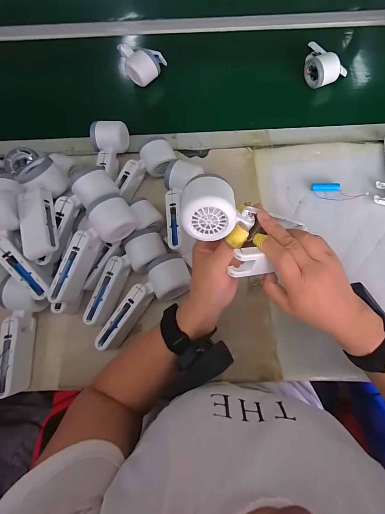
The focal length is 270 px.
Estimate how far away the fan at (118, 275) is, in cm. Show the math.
Endpoints: (158, 233), (82, 318)
Physical span ≈ 18.5 cm
Apparent span = √((158 − 82)² + (318 − 233)²) = 114 px
Distance from the camera = focal length × physical span / apparent span = 270 × 18.5 / 114 = 43.8 cm
